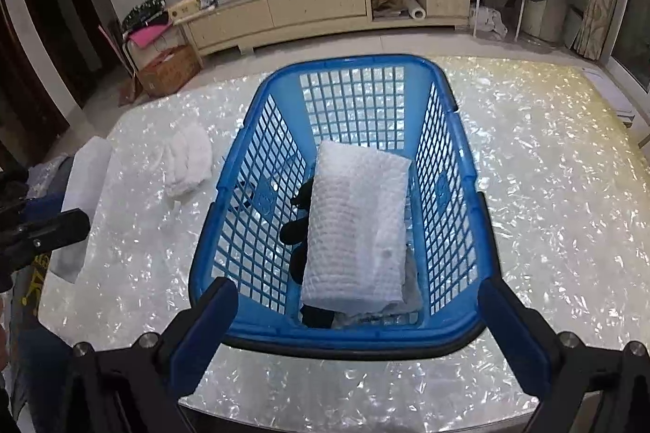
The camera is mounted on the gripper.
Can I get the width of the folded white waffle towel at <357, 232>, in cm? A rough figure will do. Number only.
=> 8
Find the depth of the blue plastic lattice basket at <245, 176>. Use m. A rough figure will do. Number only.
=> 0.22
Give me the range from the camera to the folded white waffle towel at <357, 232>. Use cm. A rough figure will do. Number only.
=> 20
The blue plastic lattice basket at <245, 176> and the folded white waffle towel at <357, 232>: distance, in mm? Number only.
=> 101
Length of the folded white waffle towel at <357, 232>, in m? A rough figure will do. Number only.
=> 0.13
